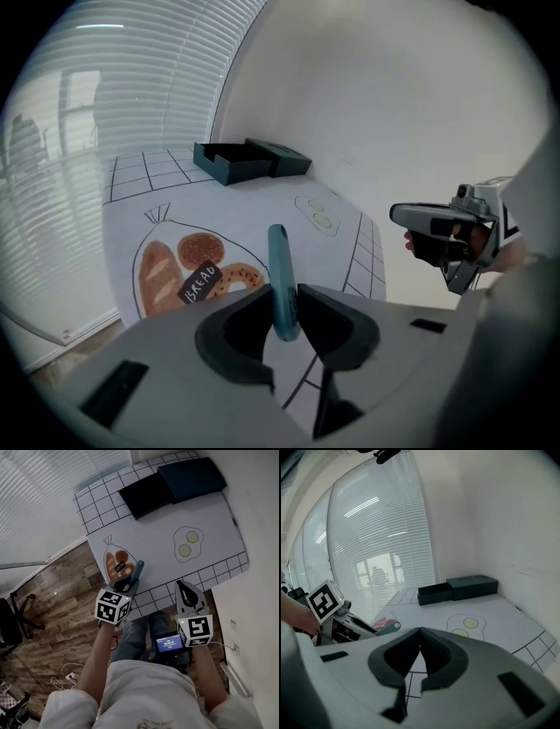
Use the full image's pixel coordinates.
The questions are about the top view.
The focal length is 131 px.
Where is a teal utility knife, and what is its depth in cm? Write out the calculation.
Position in the image: (280, 280)
Edge pixels: (270, 283), (295, 281)
Apparent size = sqrt((295 - 270)^2 + (283 - 281)^2) = 25 px
Physical size: about 1.6 cm
Depth = focal length * physical size / apparent size = 131 * 1.6 / 25 = 8.4 cm
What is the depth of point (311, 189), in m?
0.422
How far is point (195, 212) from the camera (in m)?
0.166
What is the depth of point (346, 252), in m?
0.232
